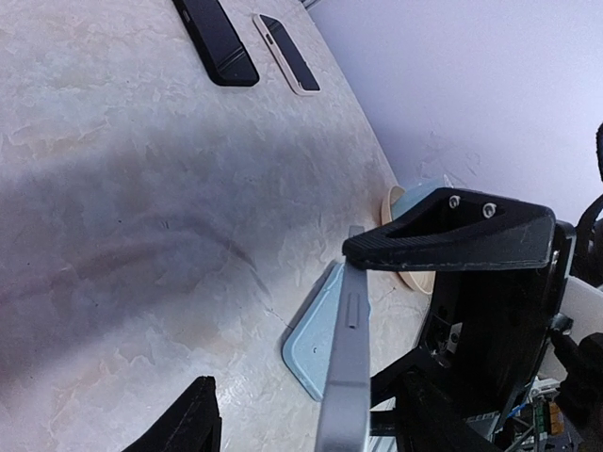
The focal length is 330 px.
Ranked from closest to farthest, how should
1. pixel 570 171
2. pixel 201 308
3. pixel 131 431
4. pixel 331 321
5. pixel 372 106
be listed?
pixel 131 431 < pixel 201 308 < pixel 331 321 < pixel 570 171 < pixel 372 106

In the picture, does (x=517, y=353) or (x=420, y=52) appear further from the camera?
(x=420, y=52)

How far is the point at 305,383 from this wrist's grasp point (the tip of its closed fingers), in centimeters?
19.7

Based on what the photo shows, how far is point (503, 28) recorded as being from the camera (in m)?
0.53

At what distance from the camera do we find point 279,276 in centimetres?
29.9

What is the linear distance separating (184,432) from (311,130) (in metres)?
0.43

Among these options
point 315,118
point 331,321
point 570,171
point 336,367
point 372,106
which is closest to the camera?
point 336,367

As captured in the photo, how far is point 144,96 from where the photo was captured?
24.0cm

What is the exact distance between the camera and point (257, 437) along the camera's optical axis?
21.5cm

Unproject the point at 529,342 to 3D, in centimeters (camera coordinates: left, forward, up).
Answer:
(-10.2, 12.0, -5.2)

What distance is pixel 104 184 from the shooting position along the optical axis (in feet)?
0.63

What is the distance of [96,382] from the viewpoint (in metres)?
0.15

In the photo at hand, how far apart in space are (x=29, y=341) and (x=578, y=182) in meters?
0.85

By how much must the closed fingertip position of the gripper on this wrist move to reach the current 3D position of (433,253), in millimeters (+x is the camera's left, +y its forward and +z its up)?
(-41, 7, 42)

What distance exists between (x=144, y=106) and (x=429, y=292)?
511 mm

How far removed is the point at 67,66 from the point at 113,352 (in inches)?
8.10

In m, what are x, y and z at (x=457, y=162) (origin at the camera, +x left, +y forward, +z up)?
(-0.342, 0.673, 0.142)

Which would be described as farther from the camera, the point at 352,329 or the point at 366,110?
the point at 366,110

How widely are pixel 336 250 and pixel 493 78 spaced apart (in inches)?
20.84

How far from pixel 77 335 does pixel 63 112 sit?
0.483 ft

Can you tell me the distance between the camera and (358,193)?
49.5cm

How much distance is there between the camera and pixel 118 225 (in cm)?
19.3

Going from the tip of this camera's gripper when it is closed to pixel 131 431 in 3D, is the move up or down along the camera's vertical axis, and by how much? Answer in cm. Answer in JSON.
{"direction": "down", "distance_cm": 6.9}

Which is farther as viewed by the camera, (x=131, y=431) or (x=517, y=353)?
(x=131, y=431)

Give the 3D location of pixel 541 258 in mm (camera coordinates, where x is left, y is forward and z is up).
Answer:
(-90, 103, -12)

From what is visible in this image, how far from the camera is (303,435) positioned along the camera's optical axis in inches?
9.82

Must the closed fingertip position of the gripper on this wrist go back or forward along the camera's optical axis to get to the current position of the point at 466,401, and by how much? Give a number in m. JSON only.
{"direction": "forward", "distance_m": 0.040}
